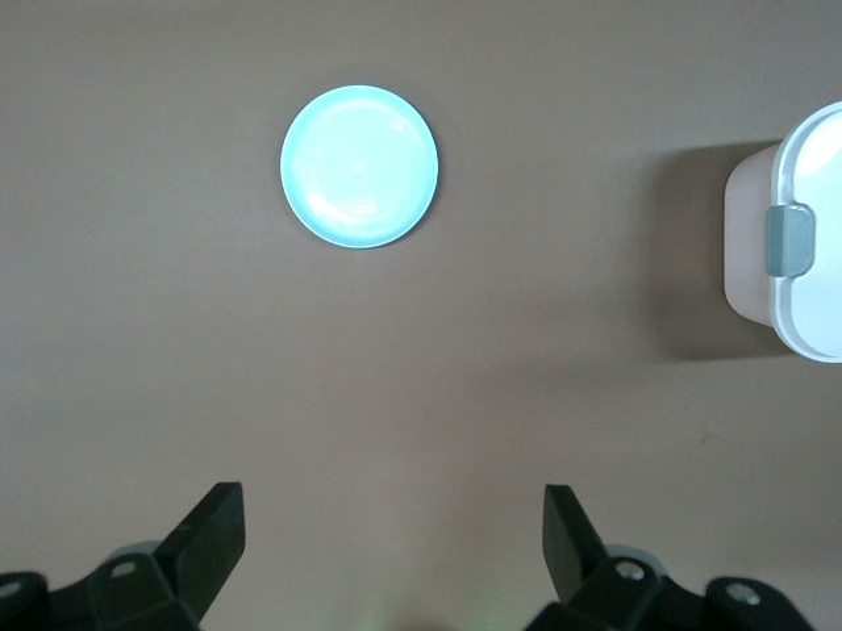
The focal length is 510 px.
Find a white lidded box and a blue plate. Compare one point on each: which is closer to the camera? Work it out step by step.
White lidded box: pixel (805, 237), depth ≈ 45.6 cm
Blue plate: pixel (358, 167), depth ≈ 60.8 cm
Depths: 45.6 < 60.8
Closer: white lidded box
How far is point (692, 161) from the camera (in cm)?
59.9
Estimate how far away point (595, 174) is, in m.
0.61
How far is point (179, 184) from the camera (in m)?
0.62
